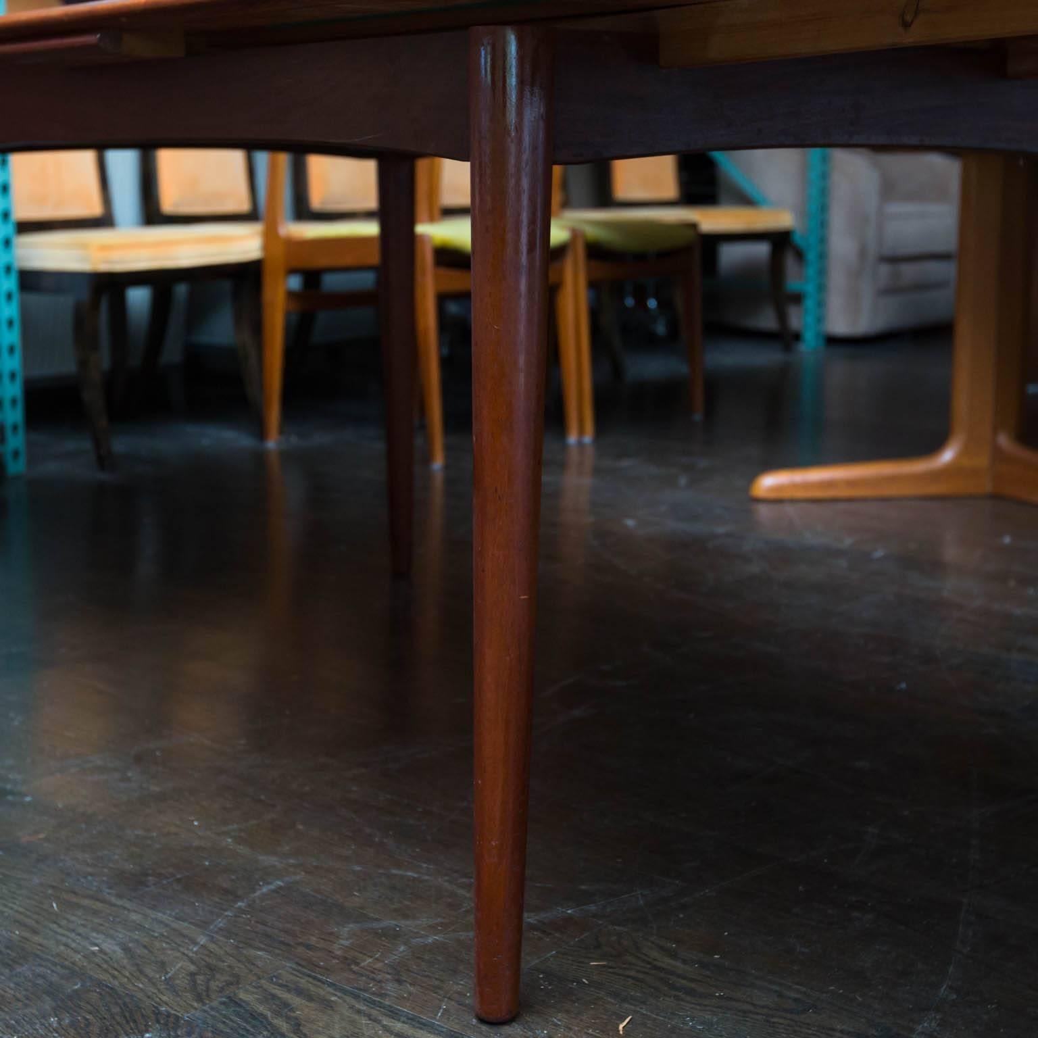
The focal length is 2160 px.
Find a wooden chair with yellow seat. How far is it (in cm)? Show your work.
Position in the image: (105, 259)
Edge pixels: (33, 154), (111, 462)
Span in pixels = √((111 - 33)² + (462 - 154)²) = 318 px
Real span ≈ 61.3 cm
Depth = focal length · real span / span in pixels = 2160 · 61.3 / 318 = 416.4 cm
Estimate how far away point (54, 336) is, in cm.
514.7
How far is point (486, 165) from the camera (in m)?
2.26
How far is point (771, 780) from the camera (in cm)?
265.7
